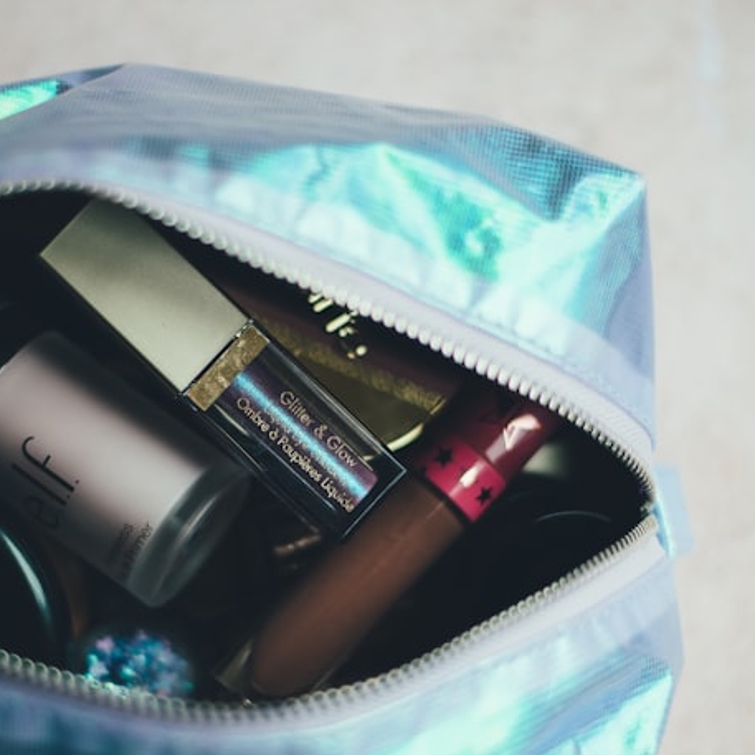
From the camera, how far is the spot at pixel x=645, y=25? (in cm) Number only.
36.9
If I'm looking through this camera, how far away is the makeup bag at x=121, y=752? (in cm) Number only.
24.5
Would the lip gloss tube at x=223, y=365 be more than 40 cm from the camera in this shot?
No.
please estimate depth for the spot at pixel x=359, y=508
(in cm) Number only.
27.2
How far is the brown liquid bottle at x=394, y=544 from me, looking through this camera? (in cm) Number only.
28.1
